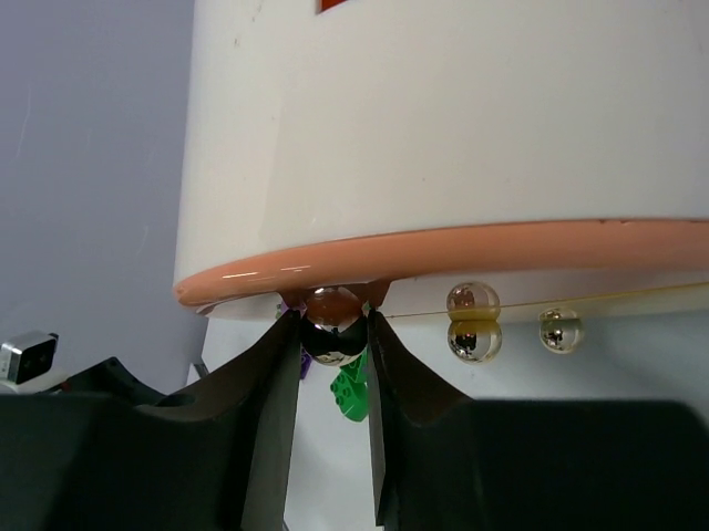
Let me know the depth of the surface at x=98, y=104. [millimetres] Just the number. 657
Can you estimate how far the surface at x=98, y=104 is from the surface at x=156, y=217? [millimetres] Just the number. 198
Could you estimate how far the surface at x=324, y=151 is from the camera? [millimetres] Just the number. 100
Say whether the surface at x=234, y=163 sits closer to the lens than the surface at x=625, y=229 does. No
